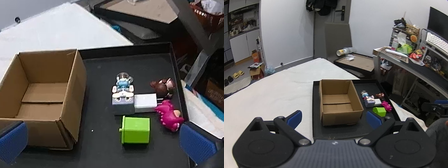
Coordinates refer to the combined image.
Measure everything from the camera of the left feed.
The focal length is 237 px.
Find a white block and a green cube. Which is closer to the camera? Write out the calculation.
White block: at (146, 102), depth ≈ 46.7 cm
Green cube: at (135, 130), depth ≈ 39.5 cm
Comparison: 39.5 < 46.7
Closer: green cube
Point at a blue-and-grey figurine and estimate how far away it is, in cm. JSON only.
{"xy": [122, 93], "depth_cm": 47.0}
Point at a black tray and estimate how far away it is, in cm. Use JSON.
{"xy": [96, 161], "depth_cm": 40.7}
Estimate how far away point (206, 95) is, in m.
0.915
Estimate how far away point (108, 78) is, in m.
0.568
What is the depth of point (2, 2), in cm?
168.3
